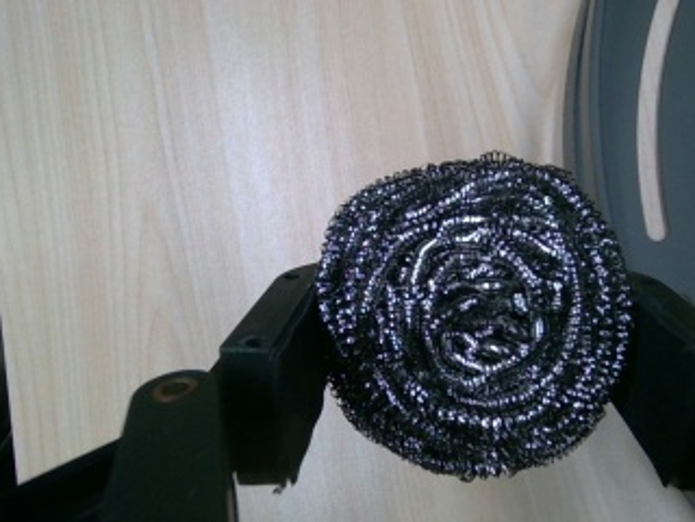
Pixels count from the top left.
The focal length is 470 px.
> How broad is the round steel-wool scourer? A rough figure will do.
0.04 m
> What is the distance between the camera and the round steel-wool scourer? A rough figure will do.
0.06 m
